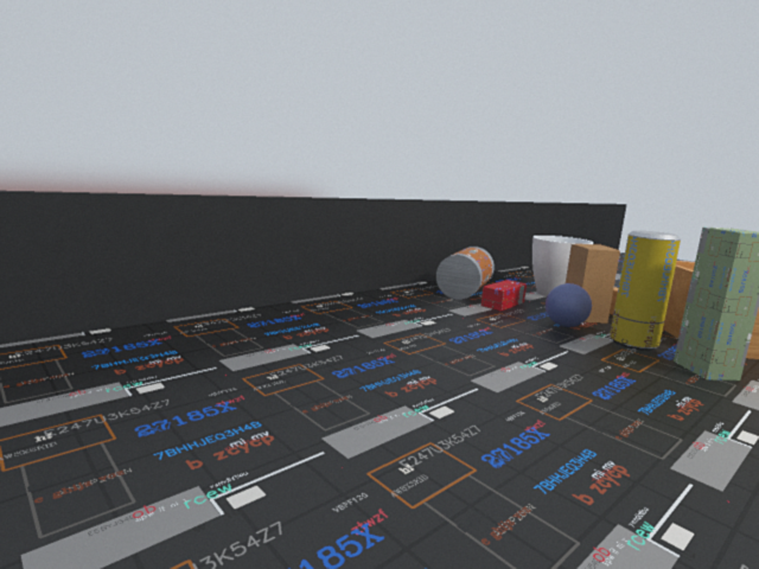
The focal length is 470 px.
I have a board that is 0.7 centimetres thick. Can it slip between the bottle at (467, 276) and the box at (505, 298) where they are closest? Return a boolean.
true

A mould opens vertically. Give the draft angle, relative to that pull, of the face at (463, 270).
approx. 0 degrees

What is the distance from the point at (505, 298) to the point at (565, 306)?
approx. 10.0 centimetres

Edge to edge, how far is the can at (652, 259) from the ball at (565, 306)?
approx. 2.9 centimetres

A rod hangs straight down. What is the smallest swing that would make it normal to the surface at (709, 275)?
approx. 90 degrees

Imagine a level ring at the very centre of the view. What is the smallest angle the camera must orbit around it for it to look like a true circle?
approx. 77 degrees

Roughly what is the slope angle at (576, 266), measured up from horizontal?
approx. 90 degrees

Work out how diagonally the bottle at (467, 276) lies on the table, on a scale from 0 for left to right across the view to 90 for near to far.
approx. 66 degrees

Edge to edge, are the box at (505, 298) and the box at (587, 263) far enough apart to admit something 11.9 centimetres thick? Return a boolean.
false

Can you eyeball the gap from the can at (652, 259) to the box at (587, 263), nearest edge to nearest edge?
approx. 5.4 centimetres

